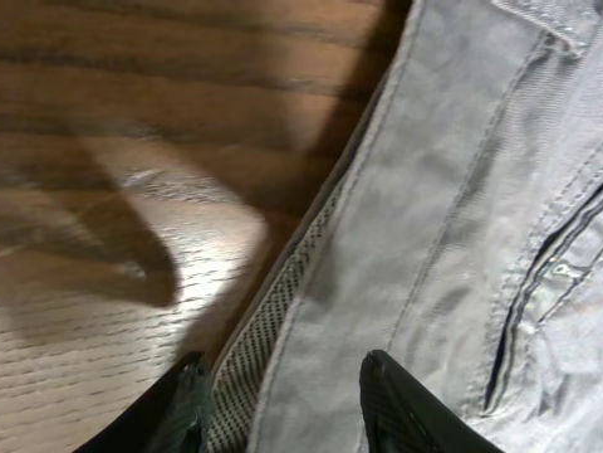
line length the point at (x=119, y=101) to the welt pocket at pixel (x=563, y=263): 160 mm
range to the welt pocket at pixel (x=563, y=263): 156 mm
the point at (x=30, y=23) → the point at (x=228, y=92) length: 37 mm
